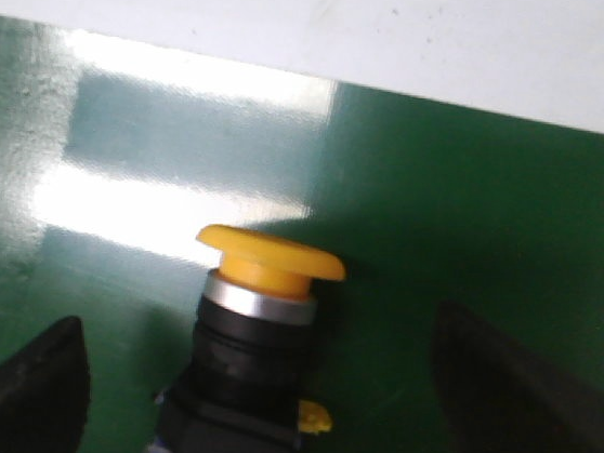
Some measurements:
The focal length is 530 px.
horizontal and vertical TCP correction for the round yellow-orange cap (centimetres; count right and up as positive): (0.1, 2.0)
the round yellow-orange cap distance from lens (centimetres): 11.1
